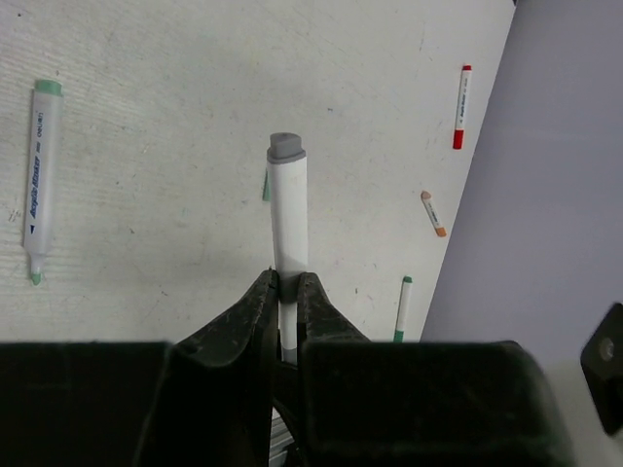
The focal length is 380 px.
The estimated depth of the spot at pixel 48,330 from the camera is 9 in.
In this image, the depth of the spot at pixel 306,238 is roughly 5 in.
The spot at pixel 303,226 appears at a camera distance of 5 in.
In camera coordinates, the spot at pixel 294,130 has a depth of 14 in.
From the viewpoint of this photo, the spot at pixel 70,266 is 9 in away.
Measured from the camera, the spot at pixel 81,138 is 9 in away.
